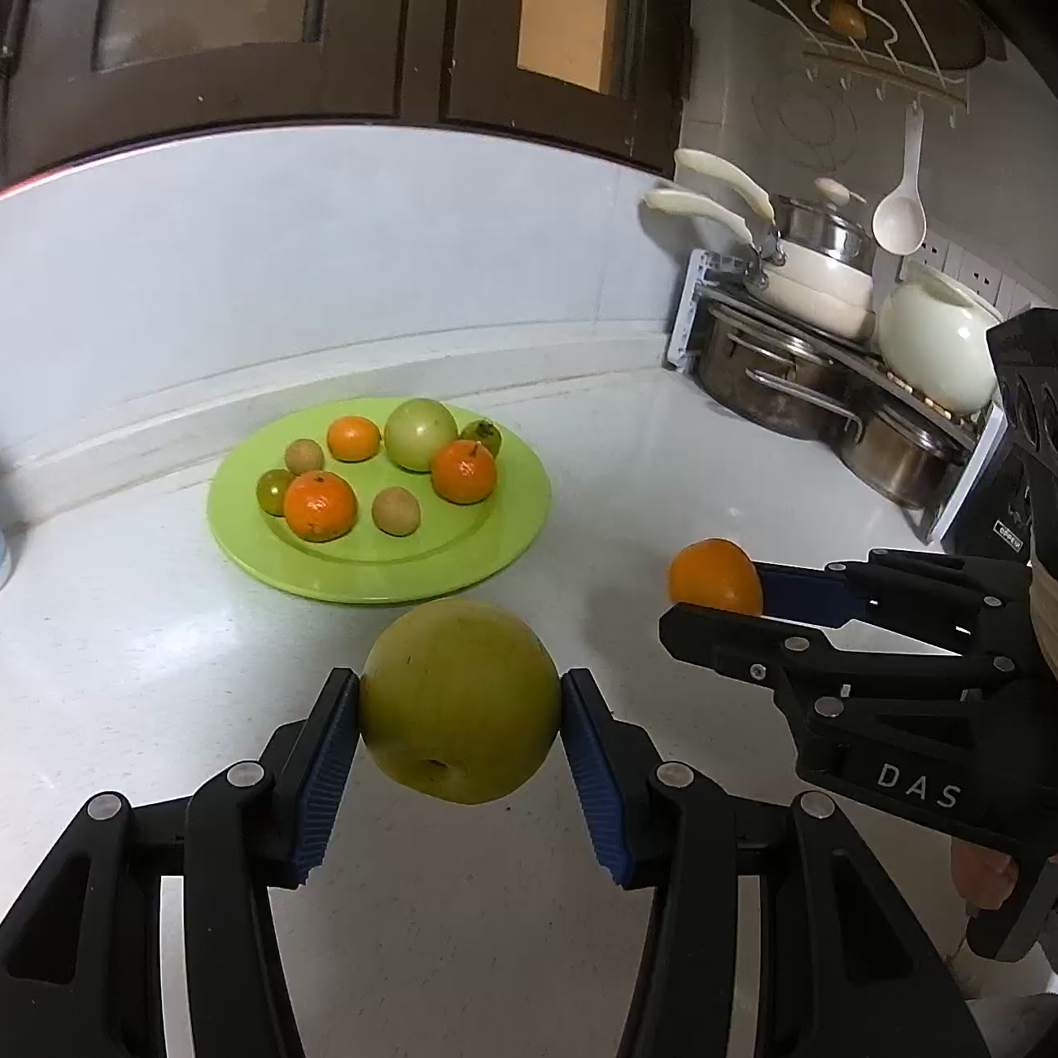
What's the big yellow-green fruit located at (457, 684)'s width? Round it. ~5 cm
